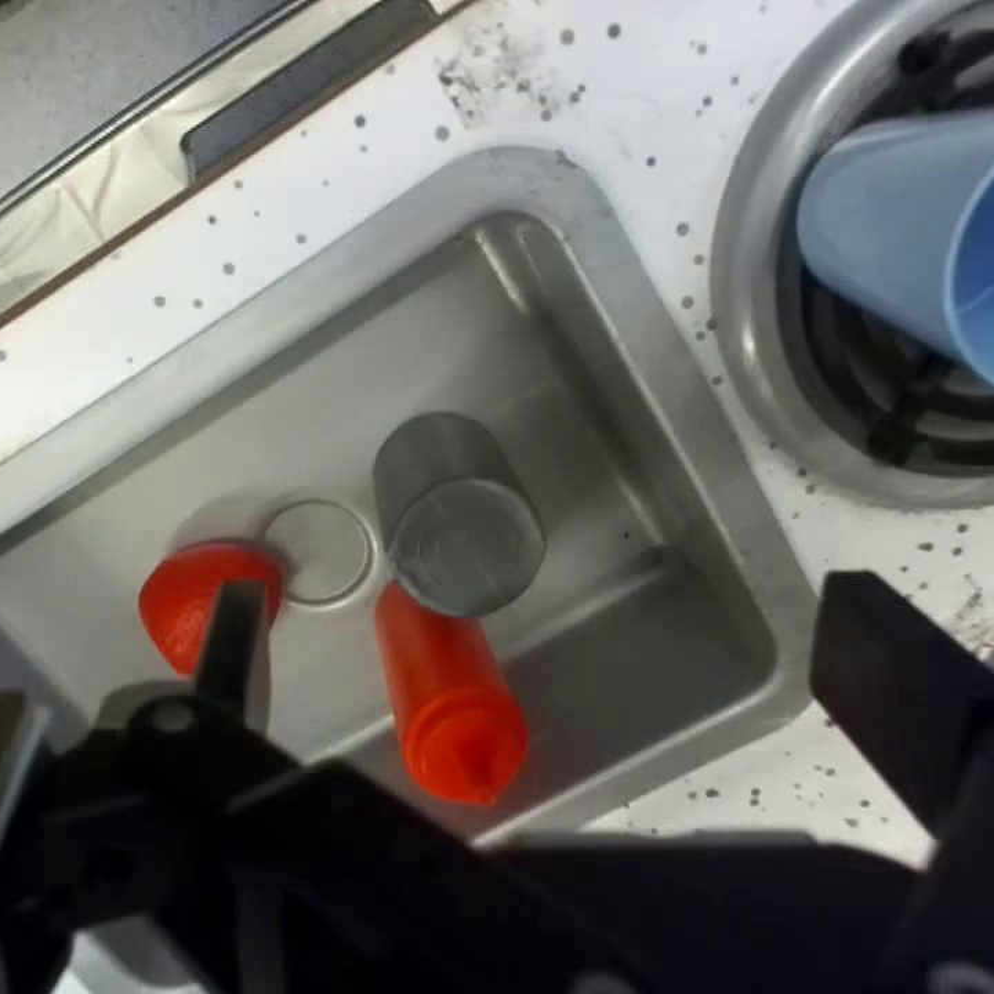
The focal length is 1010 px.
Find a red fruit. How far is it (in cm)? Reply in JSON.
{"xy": [176, 598], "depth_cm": 31.9}
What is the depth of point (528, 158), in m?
0.228
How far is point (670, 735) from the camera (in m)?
0.293
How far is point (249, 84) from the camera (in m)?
0.335
